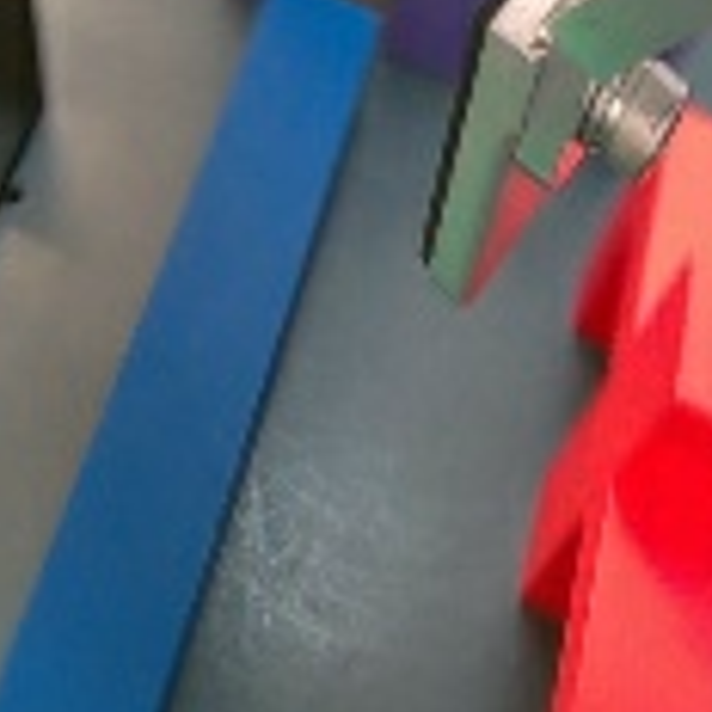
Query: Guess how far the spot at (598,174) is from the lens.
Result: 14.0 inches
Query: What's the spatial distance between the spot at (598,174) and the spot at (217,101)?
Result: 5.4 inches
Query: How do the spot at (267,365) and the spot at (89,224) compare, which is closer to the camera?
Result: the spot at (267,365)
